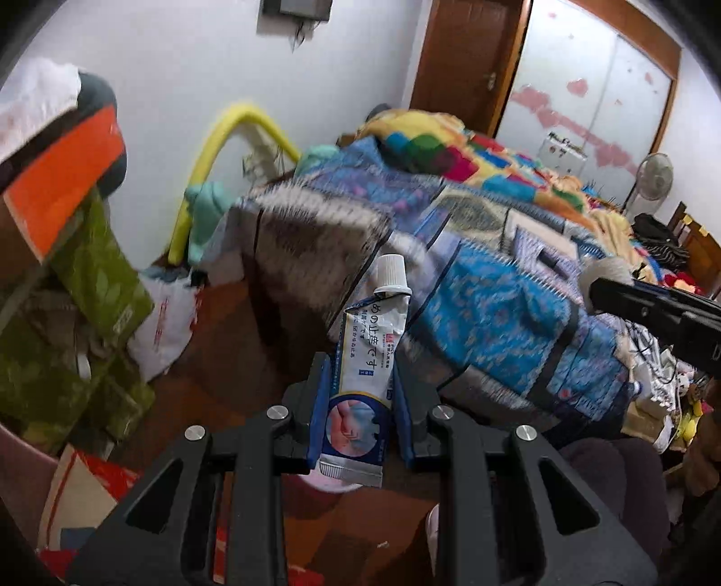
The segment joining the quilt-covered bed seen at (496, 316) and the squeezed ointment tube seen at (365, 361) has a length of 0.358 m.
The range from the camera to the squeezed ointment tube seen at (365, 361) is 0.110 m.
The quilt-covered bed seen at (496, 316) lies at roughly 0.399 m from the camera.
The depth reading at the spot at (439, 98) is 2.285 m.
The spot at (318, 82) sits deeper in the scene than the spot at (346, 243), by 0.801 m.
